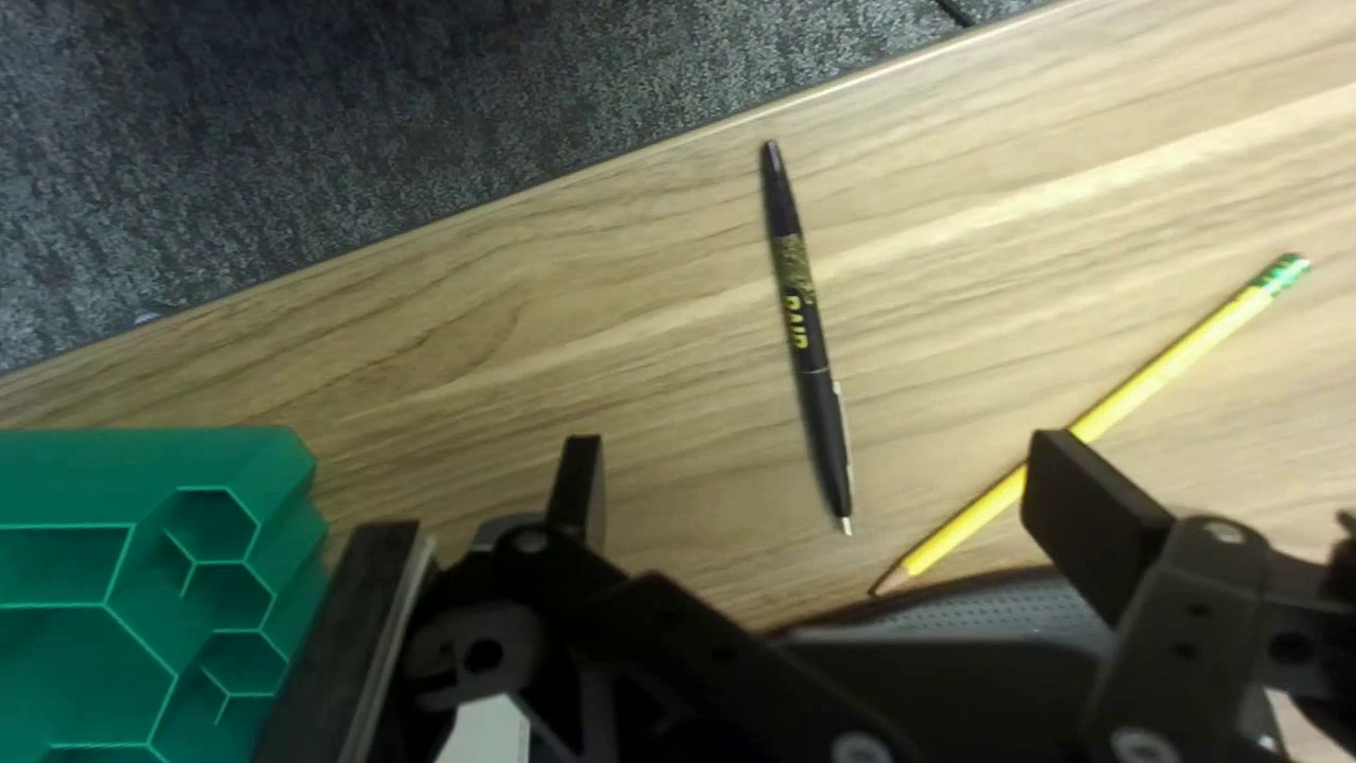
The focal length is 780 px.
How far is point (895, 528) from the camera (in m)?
0.28
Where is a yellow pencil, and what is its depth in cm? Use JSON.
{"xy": [1143, 379], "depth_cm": 25.2}
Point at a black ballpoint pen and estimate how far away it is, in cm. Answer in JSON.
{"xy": [804, 337], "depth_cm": 24.5}
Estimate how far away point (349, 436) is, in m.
0.27
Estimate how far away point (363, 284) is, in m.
0.25
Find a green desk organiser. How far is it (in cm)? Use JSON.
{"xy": [155, 477], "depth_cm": 23.4}
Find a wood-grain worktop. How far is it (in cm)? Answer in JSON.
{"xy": [456, 360], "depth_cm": 25.8}
